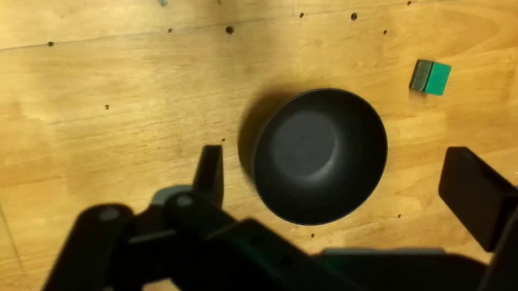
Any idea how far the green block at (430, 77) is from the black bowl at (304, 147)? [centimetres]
About 19 centimetres.
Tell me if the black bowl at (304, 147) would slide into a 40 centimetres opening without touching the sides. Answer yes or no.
Yes.
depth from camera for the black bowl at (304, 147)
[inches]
About 21 inches.
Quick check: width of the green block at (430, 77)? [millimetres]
About 45 millimetres.
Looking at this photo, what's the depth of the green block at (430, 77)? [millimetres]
About 519 millimetres.
